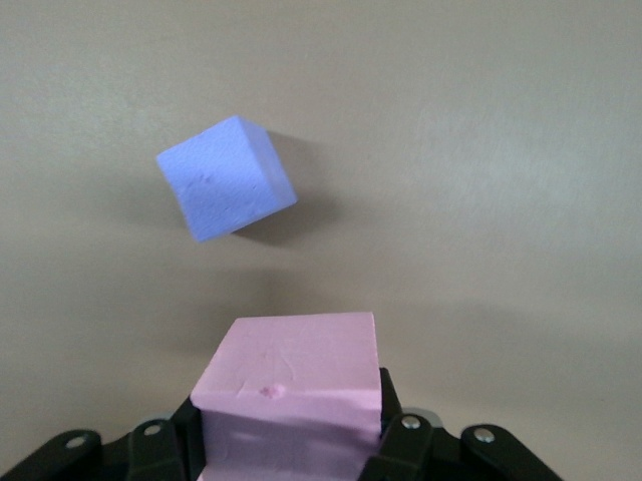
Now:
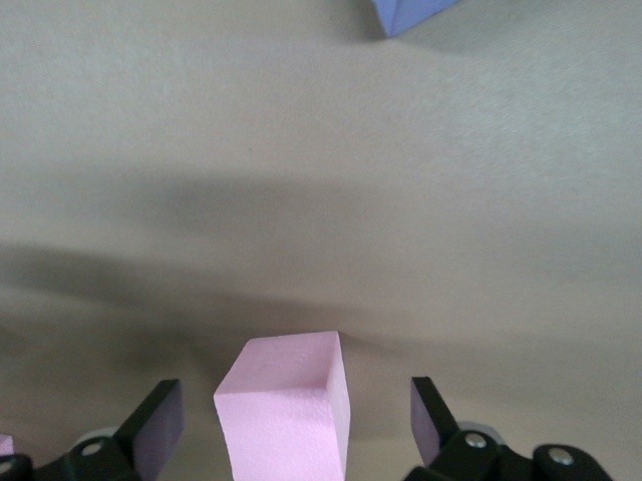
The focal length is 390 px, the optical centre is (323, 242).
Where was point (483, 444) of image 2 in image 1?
on the gripper
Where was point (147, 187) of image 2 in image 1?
[65, 319]
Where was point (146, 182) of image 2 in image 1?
[64, 316]
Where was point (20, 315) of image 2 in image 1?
out of view
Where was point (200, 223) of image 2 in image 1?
[101, 347]
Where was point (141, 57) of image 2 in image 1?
[62, 231]
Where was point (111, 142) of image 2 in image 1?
[40, 286]
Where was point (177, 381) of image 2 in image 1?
on the gripper
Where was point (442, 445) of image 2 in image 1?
on the gripper
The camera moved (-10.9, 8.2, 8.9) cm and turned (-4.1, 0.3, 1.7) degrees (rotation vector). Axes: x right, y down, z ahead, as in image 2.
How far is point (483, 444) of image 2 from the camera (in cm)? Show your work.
In image 1: it moves with the camera, so can't triangulate
Depth by eye ≈ 10.1 cm
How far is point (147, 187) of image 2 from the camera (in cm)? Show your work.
In image 1: (65, 319)
Lens distortion: small
Without the rotation = (65, 319) rotated by (4.1, -0.3, -1.7) degrees = (67, 298)
Parallax in y = 298 − 187 = 111 px
Pixels from centre = 298 − 242 = 56 px
Depth = (focal length × move down − pixels from centre × move ahead) ÷ parallax = (390 × 8.2 − 56 × 8.9) ÷ 111 = (3198 − 498.4) ÷ 111 = 2699.6 ÷ 111 = 24.3 cm
